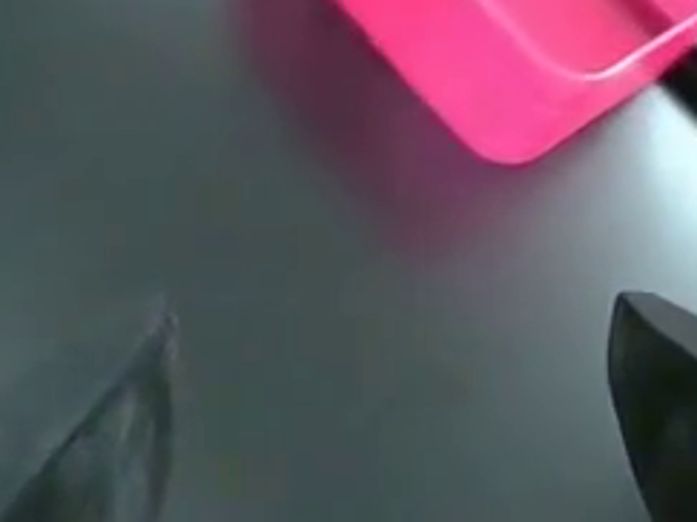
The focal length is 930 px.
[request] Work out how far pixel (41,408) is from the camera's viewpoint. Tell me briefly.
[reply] The camera is separated from pixel (41,408) by 7.5 centimeters.
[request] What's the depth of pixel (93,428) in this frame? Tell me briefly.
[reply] The camera sees pixel (93,428) at a depth of 7.5 centimeters.
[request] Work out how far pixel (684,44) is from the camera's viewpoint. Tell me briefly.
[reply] The camera is separated from pixel (684,44) by 34.1 centimeters.
